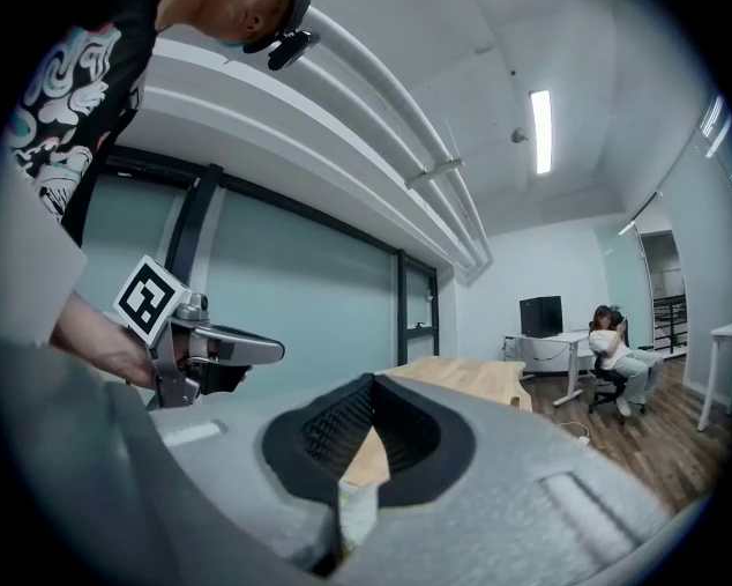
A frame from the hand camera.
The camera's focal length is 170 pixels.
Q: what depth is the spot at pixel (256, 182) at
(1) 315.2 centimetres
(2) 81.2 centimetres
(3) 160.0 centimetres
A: 2
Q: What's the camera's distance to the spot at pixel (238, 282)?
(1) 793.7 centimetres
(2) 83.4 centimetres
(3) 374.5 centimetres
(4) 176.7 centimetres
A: 2
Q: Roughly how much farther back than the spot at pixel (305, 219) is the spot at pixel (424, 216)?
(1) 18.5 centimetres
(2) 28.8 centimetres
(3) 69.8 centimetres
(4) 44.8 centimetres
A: 4
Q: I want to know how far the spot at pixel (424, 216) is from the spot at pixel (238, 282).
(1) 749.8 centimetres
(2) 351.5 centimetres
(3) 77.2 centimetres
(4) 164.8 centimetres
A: 4
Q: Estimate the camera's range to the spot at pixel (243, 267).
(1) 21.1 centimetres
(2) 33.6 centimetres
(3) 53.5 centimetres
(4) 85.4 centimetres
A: 4
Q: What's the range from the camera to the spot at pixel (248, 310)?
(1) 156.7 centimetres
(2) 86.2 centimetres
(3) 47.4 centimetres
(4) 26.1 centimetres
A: 2
